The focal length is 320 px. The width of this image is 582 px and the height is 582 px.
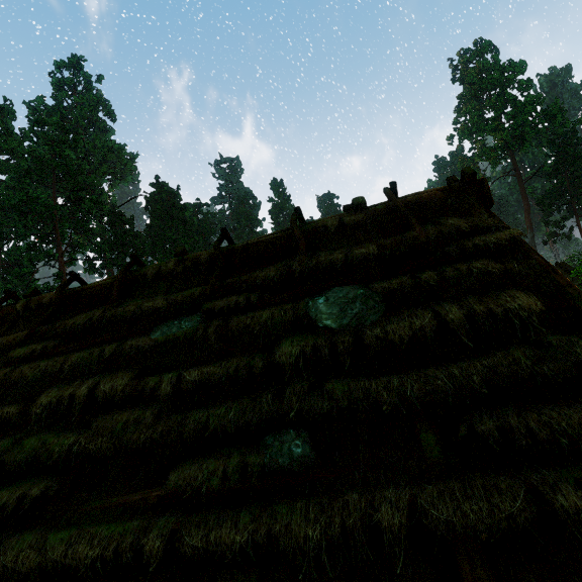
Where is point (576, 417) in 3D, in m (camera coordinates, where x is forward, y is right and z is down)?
(2.50, 2.25, 1.00)

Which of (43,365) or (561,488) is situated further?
(43,365)

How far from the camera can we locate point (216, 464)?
3.14 m

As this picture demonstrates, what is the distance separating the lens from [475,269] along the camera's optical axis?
13.7ft

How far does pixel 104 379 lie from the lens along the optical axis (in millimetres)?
4793

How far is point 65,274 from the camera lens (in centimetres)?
3897

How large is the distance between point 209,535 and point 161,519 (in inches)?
21.1

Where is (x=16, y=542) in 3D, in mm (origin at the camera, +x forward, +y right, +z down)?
(3257, -2676, 2450)

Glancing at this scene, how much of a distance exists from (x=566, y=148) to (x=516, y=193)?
17.7 m

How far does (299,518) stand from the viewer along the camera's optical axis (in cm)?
263

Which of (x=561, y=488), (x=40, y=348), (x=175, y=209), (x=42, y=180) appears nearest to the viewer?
(x=561, y=488)

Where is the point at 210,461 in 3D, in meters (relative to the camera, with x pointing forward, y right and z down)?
(3.23, -0.79, 1.67)

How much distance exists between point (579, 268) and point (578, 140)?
5396 cm

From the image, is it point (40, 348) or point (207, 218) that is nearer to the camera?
point (40, 348)

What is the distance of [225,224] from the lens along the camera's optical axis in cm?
7056

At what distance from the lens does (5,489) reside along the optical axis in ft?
12.5

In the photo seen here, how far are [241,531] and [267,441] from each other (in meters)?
0.79

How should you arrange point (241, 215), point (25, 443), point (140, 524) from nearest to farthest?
point (140, 524), point (25, 443), point (241, 215)

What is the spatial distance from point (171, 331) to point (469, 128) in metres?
77.8

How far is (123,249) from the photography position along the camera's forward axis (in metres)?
43.6

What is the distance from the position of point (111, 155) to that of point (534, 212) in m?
87.7

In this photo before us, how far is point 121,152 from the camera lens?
177ft

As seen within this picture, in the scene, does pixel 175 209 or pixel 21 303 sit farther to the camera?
pixel 175 209
